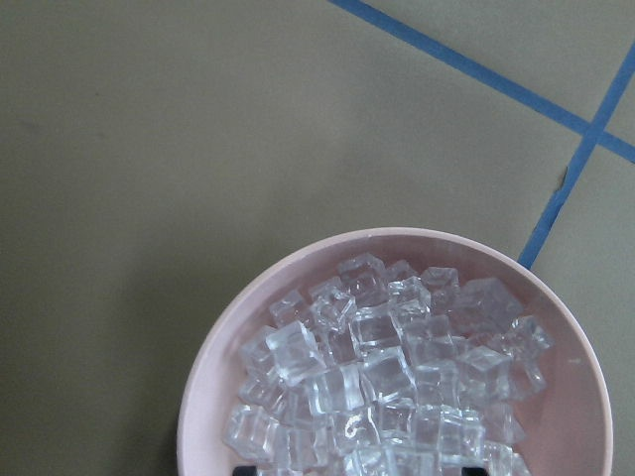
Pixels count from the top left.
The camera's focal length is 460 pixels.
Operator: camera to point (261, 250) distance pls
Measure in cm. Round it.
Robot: Maybe 31 cm.
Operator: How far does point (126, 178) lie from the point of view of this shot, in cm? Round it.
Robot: Its depth is about 31 cm.
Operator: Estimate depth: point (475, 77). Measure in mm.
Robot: Close to 309 mm.
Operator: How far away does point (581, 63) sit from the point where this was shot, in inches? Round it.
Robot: Maybe 12 in.
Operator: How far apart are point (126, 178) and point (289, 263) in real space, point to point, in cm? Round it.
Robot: Just about 16 cm.
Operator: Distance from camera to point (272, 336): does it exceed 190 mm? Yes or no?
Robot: Yes
